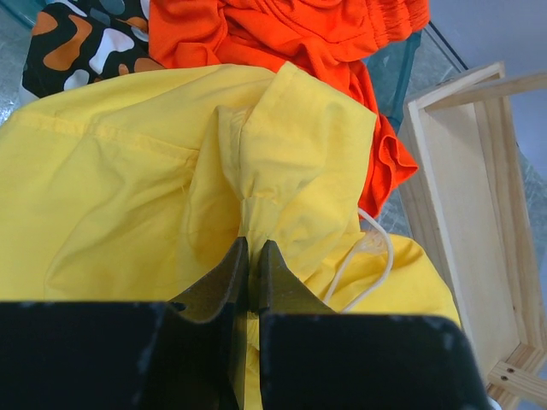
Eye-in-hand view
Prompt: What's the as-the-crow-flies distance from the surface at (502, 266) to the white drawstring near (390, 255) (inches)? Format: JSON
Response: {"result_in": 18.0}

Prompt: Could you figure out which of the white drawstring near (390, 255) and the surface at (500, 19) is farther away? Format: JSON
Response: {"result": "surface at (500, 19)"}

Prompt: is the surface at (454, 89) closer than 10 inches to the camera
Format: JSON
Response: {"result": false}

